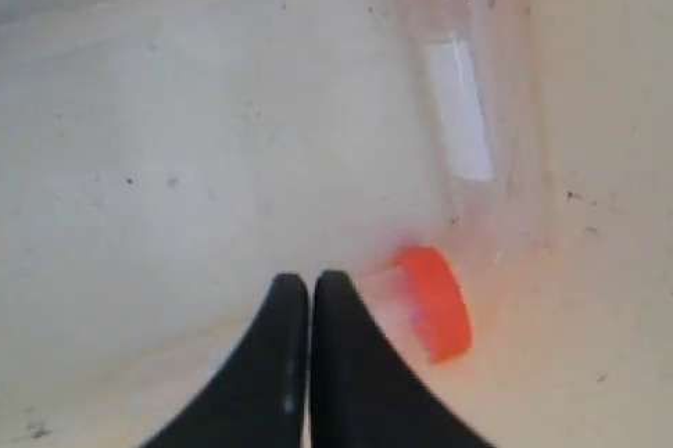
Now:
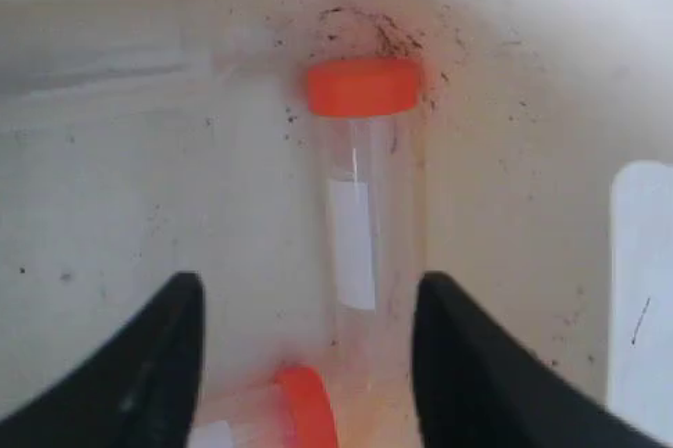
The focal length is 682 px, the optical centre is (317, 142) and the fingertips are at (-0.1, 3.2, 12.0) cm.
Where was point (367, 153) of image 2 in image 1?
[464, 15]
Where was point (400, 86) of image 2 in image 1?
out of view
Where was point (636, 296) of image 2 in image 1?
out of view
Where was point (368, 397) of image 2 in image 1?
[495, 268]
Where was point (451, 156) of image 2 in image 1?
out of view
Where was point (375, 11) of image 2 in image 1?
out of view
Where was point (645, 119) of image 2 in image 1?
out of view
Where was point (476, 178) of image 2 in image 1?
[592, 12]
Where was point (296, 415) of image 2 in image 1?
[421, 296]
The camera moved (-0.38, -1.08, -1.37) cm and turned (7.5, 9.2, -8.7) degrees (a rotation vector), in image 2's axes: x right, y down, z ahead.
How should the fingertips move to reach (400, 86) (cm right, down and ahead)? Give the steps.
Same point in image 1: out of view, so can't triangulate
Depth ≈ 20.7 cm
Right of the camera = (x - centre x) · depth / focal length = (400 - 317) · 20.7 / 682 = 2.5 cm
Down from the camera = (y - centre y) · depth / focal length = (86 - 142) · 20.7 / 682 = -1.7 cm
Offset = (right, down, depth) - fingertips = (2.5, -1.7, 20.7) - (-0.1, 3.2, 12.0) = (2.6, -4.9, 8.7) cm
Between the fingers? no
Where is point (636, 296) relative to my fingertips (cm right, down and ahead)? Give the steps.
Same point in image 1: out of view, so can't triangulate
Depth ≈ 15.1 cm
Right of the camera = (x - centre x) · depth / focal length = (636 - 317) · 15.1 / 682 = 7.1 cm
Down from the camera = (y - centre y) · depth / focal length = (296 - 142) · 15.1 / 682 = 3.4 cm
Offset = (right, down, depth) - fingertips = (7.1, 3.4, 15.1) - (-0.1, 3.2, 12.0) = (7.2, 0.2, 3.1) cm
Between the fingers? no
